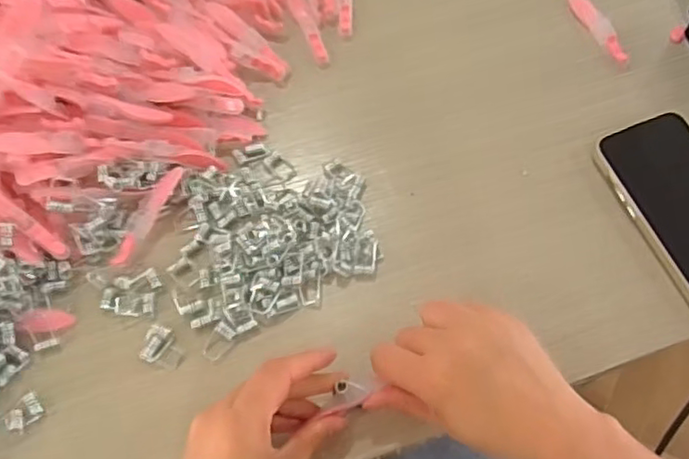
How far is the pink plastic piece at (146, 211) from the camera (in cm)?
40.0
